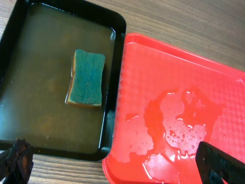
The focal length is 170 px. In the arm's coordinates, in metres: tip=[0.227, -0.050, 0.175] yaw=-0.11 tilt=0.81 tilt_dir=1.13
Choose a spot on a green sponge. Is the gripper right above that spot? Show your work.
Green sponge: at (87, 78)
Spot straight below the gripper: (75, 145)
Gap right in the picture ≈ 0.008 m
Gap up in the picture ≈ 0.107 m
Picture right, in the arm's axes = (cos(yaw), sin(yaw)) = (cos(-0.11), sin(-0.11)) = (0.994, -0.110)
Picture up, in the arm's axes = (-sin(yaw), cos(yaw)) = (0.110, 0.994)
Move = gap right * picture right + gap up * picture up = 0.008 * (0.994, -0.110) + 0.107 * (0.110, 0.994) = (0.020, 0.105) m
Goal = tip + move = (0.227, -0.050) + (0.020, 0.105) = (0.247, 0.055) m
Distance to move = sqrt(0.020^2 + 0.105^2) = 0.107 m
Lined up (within 0.02 m)? 0.107 >= 0.02, so no
